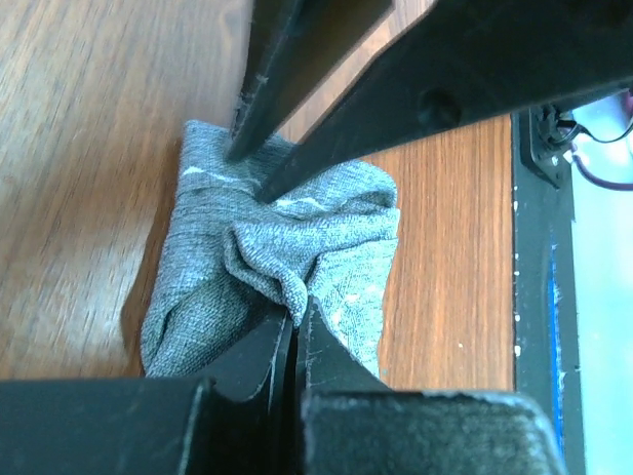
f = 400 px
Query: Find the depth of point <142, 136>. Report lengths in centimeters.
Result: Roughly 13.4cm.
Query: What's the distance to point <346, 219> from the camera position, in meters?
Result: 0.150m or so.
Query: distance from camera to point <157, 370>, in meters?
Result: 0.115m or so.
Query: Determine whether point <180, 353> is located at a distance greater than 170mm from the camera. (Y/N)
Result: N
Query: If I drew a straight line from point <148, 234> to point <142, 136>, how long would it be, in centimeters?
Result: About 3.3cm.
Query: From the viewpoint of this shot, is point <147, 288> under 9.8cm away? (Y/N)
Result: N
